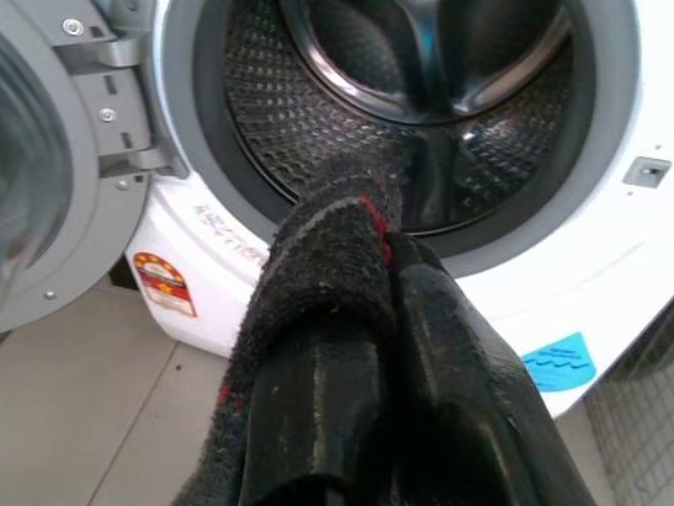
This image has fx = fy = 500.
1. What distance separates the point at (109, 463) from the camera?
64.9 cm
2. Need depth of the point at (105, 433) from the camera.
67.5 cm
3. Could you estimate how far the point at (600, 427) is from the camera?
68.4 cm
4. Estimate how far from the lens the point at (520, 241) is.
44.2 cm
